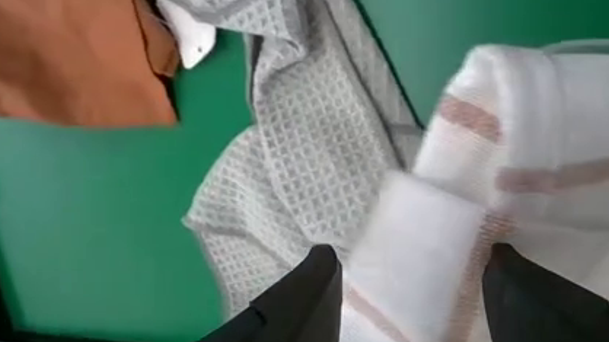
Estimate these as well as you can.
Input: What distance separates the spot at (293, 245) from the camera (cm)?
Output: approximately 29 centimetres
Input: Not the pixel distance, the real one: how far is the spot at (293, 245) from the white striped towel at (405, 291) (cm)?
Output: approximately 18 centimetres
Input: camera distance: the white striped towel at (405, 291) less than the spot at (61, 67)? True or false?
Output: true
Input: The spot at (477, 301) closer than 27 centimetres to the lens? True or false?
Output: true
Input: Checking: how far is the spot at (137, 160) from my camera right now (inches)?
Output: approximately 15 inches
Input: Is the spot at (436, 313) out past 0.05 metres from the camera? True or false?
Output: true
